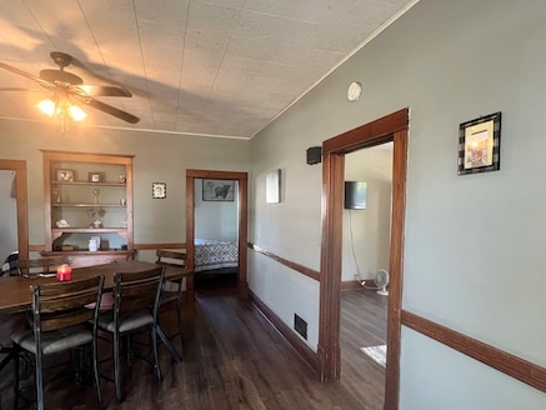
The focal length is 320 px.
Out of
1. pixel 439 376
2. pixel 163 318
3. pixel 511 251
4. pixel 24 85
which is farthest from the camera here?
pixel 163 318

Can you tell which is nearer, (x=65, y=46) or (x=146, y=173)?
(x=65, y=46)

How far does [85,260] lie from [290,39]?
3.99 metres

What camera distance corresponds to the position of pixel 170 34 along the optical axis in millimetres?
2108

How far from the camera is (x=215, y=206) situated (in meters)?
7.96

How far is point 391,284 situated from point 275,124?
2.68 m

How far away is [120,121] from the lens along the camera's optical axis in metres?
4.28

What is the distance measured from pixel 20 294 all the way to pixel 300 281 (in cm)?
227

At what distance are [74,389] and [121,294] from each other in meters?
0.89

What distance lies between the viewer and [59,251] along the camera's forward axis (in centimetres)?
430

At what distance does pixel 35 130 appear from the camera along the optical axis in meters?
4.26

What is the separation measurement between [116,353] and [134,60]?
2.21m

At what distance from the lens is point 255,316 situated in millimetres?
4155

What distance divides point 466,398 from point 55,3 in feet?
9.38

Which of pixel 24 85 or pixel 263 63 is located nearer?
pixel 263 63

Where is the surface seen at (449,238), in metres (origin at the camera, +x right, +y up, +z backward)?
(0.82, -0.16, -1.49)

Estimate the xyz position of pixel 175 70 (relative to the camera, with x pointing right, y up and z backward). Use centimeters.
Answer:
(-81, 109, -267)

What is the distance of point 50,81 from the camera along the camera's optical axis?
2.29 metres

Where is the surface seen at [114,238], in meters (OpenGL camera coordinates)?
(-2.48, -0.53, -4.81)

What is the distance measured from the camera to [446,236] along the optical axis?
1501mm

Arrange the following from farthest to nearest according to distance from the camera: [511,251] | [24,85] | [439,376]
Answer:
1. [24,85]
2. [439,376]
3. [511,251]

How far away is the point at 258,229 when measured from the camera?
4621mm
